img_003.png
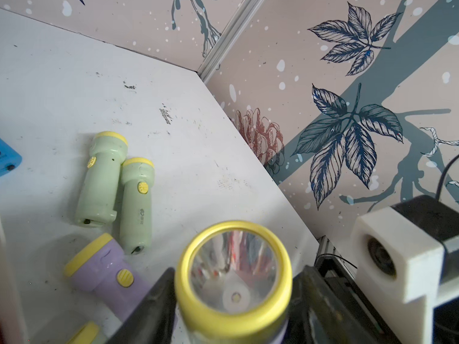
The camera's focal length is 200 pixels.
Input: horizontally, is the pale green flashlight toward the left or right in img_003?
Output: left
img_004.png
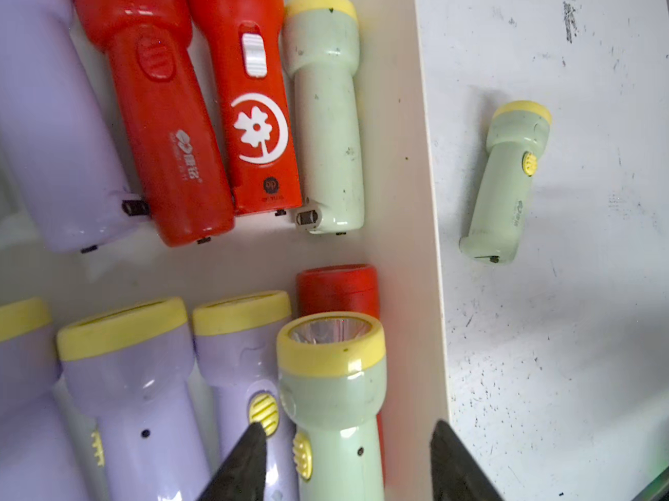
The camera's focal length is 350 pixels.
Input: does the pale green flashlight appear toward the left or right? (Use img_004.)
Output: right
